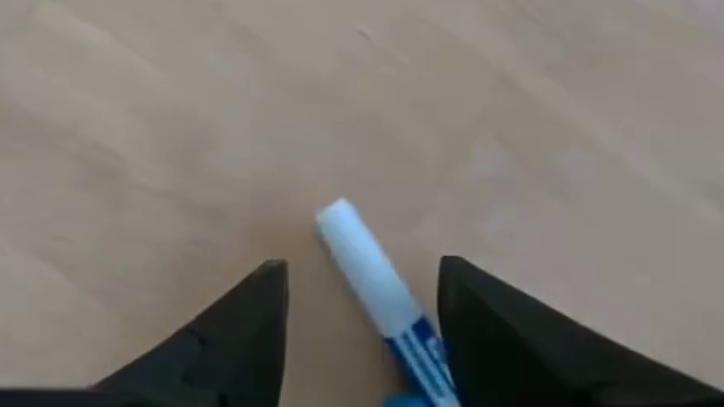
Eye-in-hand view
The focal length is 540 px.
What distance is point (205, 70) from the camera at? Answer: The depth is 12.3 centimetres.
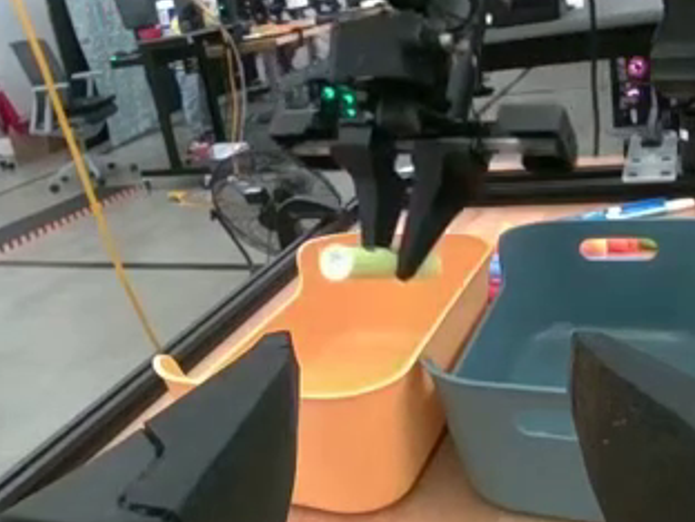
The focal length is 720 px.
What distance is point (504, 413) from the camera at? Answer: The depth is 31.8 centimetres.
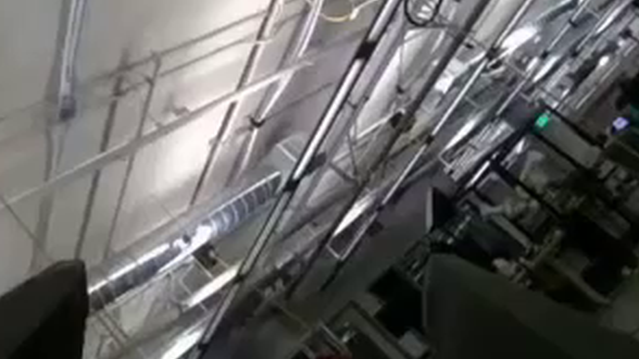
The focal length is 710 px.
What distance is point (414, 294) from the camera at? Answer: The depth is 471.8 centimetres.
